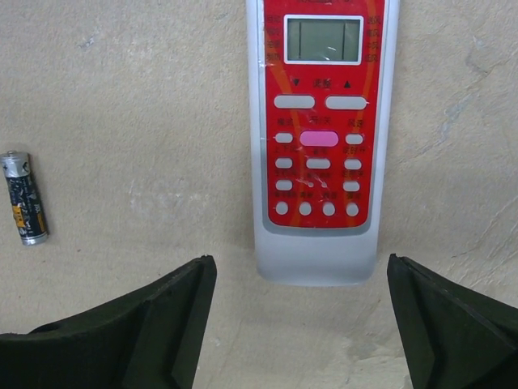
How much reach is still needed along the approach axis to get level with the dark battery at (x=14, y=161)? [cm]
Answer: 3.0cm
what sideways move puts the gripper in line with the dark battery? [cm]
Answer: left: 12.2cm
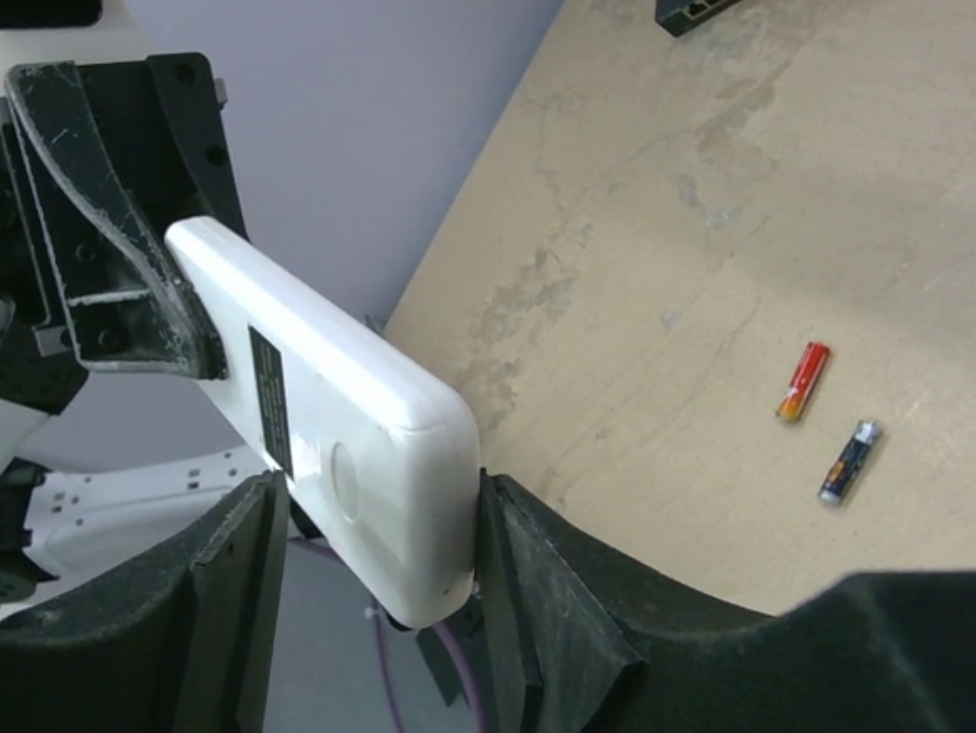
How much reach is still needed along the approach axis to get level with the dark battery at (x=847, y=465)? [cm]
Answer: 10.9cm
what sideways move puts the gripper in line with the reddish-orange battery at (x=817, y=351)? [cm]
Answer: right: 22.3cm
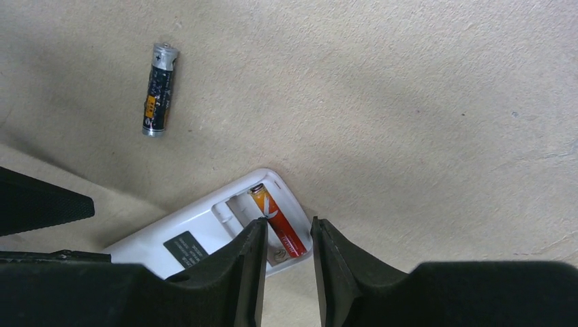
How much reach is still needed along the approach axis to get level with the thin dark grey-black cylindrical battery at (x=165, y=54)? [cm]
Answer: 3.7cm
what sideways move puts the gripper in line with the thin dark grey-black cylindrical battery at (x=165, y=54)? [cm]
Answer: left: 5.2cm
